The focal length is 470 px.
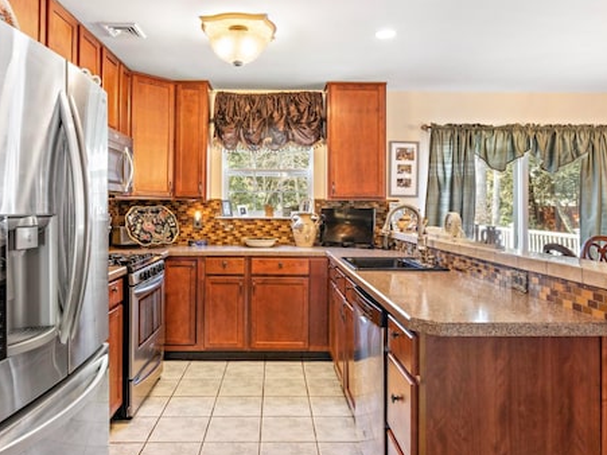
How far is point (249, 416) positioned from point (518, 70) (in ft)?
11.5

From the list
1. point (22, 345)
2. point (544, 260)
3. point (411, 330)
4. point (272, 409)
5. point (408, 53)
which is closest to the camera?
point (22, 345)

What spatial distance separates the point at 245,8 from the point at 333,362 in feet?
9.02

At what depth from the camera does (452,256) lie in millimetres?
2779

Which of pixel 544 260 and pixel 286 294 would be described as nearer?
pixel 544 260

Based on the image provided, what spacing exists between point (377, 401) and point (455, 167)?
10.6ft

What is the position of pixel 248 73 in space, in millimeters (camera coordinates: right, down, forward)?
(-490, -1355, 4056)

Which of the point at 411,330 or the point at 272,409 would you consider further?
the point at 272,409

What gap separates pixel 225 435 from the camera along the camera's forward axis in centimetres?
262

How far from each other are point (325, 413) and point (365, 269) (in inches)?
36.8

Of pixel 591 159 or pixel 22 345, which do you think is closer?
pixel 22 345

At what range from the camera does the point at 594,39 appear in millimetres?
3381

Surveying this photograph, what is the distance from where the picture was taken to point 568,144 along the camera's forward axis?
187 inches

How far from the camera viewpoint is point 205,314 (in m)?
3.91

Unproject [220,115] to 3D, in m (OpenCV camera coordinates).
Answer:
(-0.80, -1.07, 4.40)

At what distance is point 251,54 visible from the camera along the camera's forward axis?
298 centimetres

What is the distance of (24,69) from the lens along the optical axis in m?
1.29

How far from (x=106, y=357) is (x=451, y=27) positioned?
113 inches

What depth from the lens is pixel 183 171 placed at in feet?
13.8

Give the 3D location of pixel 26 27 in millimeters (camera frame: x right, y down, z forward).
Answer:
(-1463, -1053, 2365)

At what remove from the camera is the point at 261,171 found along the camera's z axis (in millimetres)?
4719

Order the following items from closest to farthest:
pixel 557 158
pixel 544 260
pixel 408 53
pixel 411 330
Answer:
pixel 411 330, pixel 544 260, pixel 408 53, pixel 557 158

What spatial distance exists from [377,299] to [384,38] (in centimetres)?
210
